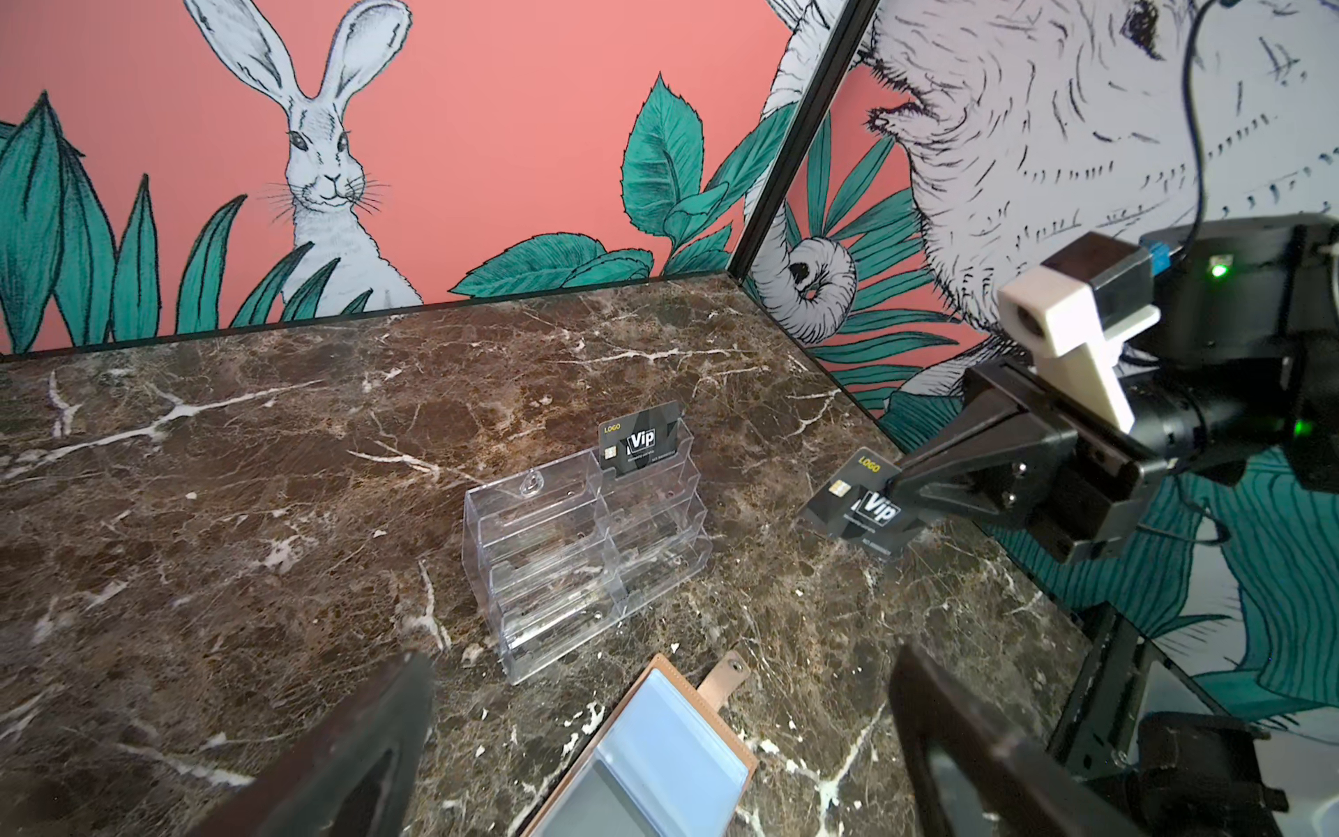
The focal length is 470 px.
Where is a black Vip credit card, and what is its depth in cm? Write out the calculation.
Position in the image: (639, 440)
Edges: (633, 413), (649, 464)
Size in the image = sqrt((649 - 633)**2 + (464 - 413)**2) = 53 px
Actual size ~ 4.9 cm
Distance from the camera = focal length * actual size / size in the image = 470 * 4.9 / 53 = 43.5 cm
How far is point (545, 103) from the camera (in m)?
0.533
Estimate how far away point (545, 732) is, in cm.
33.4
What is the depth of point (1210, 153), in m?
0.462
